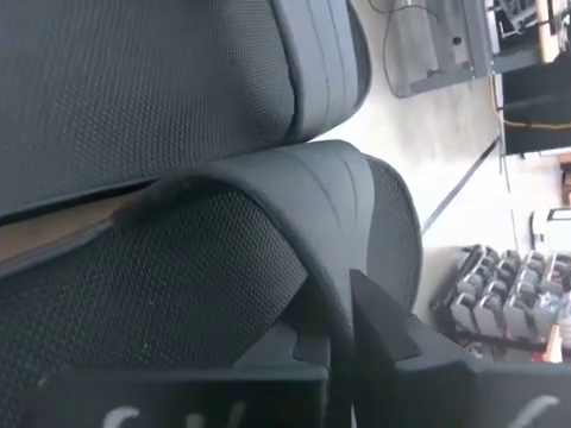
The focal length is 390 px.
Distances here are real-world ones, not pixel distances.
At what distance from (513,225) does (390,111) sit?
274.6 cm

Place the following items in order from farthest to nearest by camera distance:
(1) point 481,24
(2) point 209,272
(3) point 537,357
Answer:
(3) point 537,357 > (1) point 481,24 > (2) point 209,272

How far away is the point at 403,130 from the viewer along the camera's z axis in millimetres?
2375

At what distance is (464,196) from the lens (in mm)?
3094

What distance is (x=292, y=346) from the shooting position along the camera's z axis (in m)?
0.064

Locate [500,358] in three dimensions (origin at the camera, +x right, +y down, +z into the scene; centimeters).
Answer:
(141.4, 95.1, 245.5)

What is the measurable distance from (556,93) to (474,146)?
3.507 feet

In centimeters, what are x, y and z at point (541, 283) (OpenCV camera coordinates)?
(167.6, 45.5, 242.9)

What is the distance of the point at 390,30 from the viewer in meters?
2.283

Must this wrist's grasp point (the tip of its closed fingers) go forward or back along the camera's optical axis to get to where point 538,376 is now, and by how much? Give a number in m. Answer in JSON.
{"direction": "back", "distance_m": 0.074}

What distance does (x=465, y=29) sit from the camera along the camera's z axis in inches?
79.34

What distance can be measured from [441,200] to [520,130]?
179.4 cm

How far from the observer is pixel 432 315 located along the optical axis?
262.8 cm

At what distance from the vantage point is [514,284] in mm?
2515

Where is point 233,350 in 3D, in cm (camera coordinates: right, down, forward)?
(-1.6, 4.3, 12.3)

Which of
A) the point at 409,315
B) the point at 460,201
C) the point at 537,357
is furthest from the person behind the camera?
the point at 460,201

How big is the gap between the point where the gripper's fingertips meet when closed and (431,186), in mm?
2737

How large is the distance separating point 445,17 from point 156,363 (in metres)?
2.542

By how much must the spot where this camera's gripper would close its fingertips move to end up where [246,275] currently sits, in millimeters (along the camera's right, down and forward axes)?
(-28, 1, 19)

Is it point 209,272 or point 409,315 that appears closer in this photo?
point 409,315

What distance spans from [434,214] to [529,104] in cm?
200.9

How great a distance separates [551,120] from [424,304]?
8.176 feet

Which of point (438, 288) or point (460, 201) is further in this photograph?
point (460, 201)

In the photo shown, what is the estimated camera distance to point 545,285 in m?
2.404

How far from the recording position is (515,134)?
3.862 meters

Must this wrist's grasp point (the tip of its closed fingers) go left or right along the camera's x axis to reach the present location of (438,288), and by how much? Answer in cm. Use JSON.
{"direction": "right", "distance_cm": 107.1}
